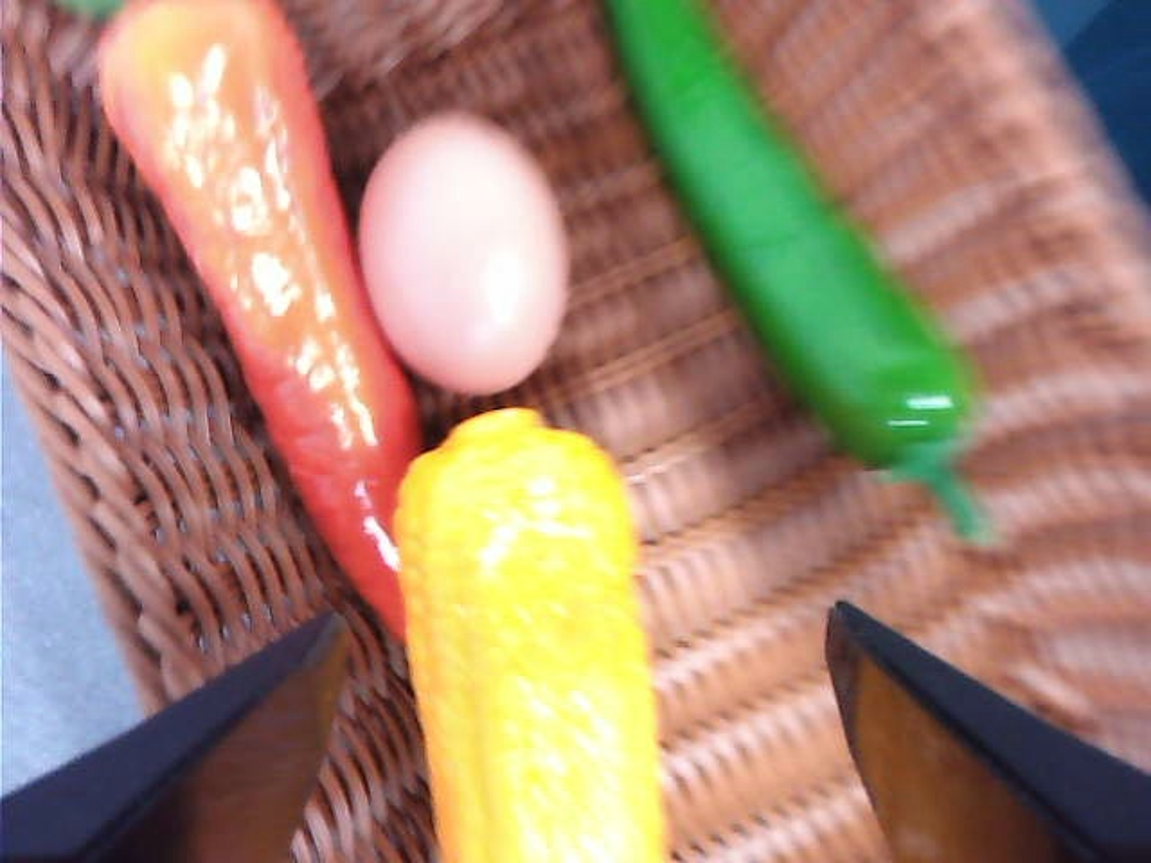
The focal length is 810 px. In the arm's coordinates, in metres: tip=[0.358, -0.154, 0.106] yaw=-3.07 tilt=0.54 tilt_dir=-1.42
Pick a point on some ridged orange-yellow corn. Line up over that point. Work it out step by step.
Ridged orange-yellow corn: at (524, 648)
Spot straight below the gripper: (601, 620)
Offset right in the image ≈ -0.013 m
Offset up in the image ≈ -0.004 m
Image right, in the arm's axes = (cos(yaw), sin(yaw)) = (cos(-3.07), sin(-3.07)) = (-0.997, -0.072)
Image up, in the arm's axes = (-sin(yaw), cos(yaw)) = (0.072, -0.997)
Move = offset right × image right + offset up × image up = -0.013 × (-0.997, -0.072) + (-0.004) × (0.072, -0.997) = (0.013, 0.005) m
New position = tip + move = (0.358, -0.154) + (0.013, 0.005) = (0.371, -0.149) m
Length of the move = √(0.013² + 0.005²) = 0.014 m
Lined up before moving (within 0.02 m)? 0.014 < 0.02, so yes
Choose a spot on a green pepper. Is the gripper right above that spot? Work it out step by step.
Green pepper: at (790, 272)
Spot straight below the gripper: (601, 620)
Offset right in the image ≈ 0.040 m
Offset up in the image ≈ 0.072 m
Image right, in the arm's axes = (cos(yaw), sin(yaw)) = (cos(-3.07), sin(-3.07)) = (-0.997, -0.072)
Image up, in the arm's axes = (-sin(yaw), cos(yaw)) = (0.072, -0.997)
Move = offset right × image right + offset up × image up = 0.040 × (-0.997, -0.072) + 0.072 × (0.072, -0.997) = (-0.035, -0.075) m
New position = tip + move = (0.358, -0.154) + (-0.035, -0.075) = (0.323, -0.229) m
Length of the move = √((-0.035)² + (-0.075)²) = 0.083 m
Lined up (within 0.02 m)? 0.083 ≥ 0.02, so no
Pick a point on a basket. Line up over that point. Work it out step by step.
Basket: at (758, 538)
Spot straight below the gripper: (601, 620)
Offset right in the image ≈ 0.035 m
Offset up in the image ≈ 0.017 m
Image right, in the arm's axes = (cos(yaw), sin(yaw)) = (cos(-3.07), sin(-3.07)) = (-0.997, -0.072)
Image up, in the arm's axes = (-sin(yaw), cos(yaw)) = (0.072, -0.997)
Move = offset right × image right + offset up × image up = 0.035 × (-0.997, -0.072) + 0.017 × (0.072, -0.997) = (-0.034, -0.019) m
New position = tip + move = (0.358, -0.154) + (-0.034, -0.019) = (0.324, -0.173) m
Length of the move = √((-0.034)² + (-0.019)²) = 0.039 m
Lined up before moving (within 0.02 m)? 0.039 ≥ 0.02, so no
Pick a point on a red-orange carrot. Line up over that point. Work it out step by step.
Red-orange carrot: at (270, 306)
Spot straight below the gripper: (601, 620)
Offset right in the image ≈ -0.066 m
Offset up in the image ≈ 0.062 m
Image right, in the arm's axes = (cos(yaw), sin(yaw)) = (cos(-3.07), sin(-3.07)) = (-0.997, -0.072)
Image up, in the arm's axes = (-sin(yaw), cos(yaw)) = (0.072, -0.997)
Move = offset right × image right + offset up × image up = -0.066 × (-0.997, -0.072) + 0.062 × (0.072, -0.997) = (0.070, -0.057) m
New position = tip + move = (0.358, -0.154) + (0.070, -0.057) = (0.428, -0.211) m
Length of the move = √(0.070² + (-0.057)²) = 0.090 m
Lined up before moving (within 0.02 m)? 0.090 ≥ 0.02, so no
